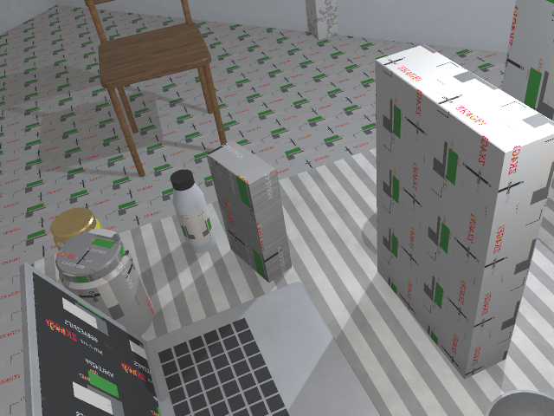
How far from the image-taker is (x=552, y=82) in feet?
2.767

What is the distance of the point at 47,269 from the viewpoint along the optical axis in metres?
0.803

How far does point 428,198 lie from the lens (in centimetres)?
52.0

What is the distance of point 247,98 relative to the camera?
9.120 feet

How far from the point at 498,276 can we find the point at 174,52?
194.9 centimetres

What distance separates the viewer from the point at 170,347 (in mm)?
653

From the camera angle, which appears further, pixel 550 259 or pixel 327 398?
pixel 550 259

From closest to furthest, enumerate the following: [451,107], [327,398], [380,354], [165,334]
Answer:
1. [451,107]
2. [327,398]
3. [380,354]
4. [165,334]

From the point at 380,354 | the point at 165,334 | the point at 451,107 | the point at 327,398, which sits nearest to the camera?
the point at 451,107

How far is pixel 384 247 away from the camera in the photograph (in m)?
0.666

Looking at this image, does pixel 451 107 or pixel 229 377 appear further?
pixel 229 377

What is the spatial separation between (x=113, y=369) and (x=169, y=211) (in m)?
1.654

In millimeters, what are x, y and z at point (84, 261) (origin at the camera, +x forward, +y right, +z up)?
(609, -215, -59)

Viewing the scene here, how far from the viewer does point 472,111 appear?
1.429 ft

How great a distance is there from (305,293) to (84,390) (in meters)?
0.297

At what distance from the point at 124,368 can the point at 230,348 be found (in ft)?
0.414

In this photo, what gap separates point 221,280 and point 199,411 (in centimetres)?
19.6

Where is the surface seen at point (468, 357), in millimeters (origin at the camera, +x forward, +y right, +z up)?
(561, 197, -154)

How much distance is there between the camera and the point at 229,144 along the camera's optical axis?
0.683 metres

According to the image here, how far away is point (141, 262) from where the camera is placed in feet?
2.588

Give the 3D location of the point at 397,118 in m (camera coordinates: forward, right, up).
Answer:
(0.522, 0.116, 0.086)

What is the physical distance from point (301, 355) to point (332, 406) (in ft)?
0.235

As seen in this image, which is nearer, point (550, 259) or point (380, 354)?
point (380, 354)
